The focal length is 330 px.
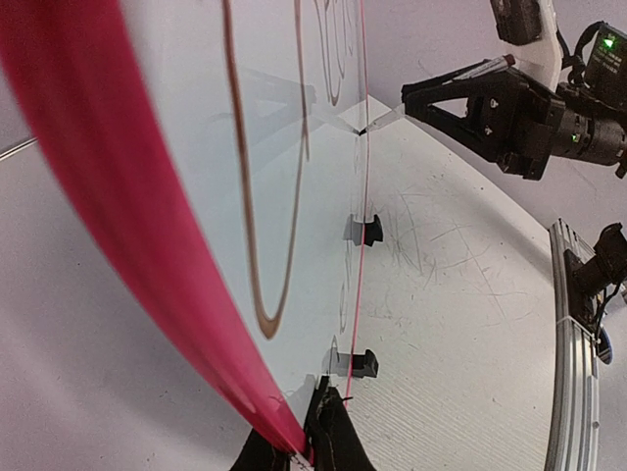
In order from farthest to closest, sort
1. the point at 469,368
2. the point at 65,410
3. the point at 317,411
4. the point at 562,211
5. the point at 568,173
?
the point at 562,211 → the point at 568,173 → the point at 469,368 → the point at 65,410 → the point at 317,411

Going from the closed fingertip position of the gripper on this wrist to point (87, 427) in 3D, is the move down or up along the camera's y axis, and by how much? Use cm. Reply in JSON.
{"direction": "down", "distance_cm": 8.4}

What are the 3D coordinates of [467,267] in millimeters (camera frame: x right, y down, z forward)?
(221, 52, 415)

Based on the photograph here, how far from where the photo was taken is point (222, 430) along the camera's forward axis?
0.670ft

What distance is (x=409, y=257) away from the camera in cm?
38.6

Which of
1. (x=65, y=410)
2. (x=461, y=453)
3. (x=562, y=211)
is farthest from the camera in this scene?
(x=562, y=211)

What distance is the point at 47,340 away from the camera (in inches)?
7.52

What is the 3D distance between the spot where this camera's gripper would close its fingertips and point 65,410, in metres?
0.198

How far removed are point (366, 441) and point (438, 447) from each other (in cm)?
7.5

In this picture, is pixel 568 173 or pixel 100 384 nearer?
pixel 100 384

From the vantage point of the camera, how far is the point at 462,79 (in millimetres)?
201

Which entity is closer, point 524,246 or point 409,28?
point 524,246

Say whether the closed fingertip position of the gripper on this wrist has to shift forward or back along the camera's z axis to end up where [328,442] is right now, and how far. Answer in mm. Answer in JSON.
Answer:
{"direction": "back", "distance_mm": 30}

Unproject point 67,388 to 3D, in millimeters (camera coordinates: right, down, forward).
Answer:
(-170, 113, 178)

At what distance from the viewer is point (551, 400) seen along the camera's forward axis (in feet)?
1.017

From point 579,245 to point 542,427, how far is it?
511 millimetres

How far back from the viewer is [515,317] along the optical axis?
0.386 meters

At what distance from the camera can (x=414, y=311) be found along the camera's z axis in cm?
33.5

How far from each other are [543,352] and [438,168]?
36.1cm

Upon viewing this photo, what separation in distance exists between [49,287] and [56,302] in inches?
0.61

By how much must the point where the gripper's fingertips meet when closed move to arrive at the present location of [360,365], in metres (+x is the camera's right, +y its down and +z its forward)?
(0.043, 0.054, 0.150)

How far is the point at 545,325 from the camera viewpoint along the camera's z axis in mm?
400

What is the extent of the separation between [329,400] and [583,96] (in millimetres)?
282

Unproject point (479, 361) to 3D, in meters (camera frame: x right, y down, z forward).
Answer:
(0.195, 0.148, 0.319)

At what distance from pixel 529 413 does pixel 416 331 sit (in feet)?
0.620

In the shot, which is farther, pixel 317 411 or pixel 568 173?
pixel 568 173

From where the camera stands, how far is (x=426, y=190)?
500mm
